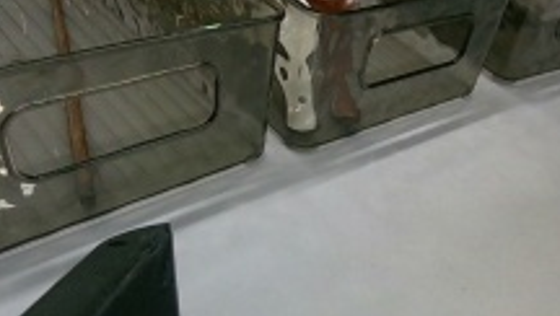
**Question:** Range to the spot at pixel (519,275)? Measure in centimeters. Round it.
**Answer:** 25

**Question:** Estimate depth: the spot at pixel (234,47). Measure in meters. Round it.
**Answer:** 0.24

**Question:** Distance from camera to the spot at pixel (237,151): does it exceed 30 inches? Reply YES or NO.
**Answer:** NO

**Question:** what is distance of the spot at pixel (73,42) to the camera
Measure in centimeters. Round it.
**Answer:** 36

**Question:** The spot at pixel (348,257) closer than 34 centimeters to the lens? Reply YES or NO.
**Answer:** YES

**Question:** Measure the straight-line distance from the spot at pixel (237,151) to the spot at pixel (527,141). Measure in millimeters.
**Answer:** 183

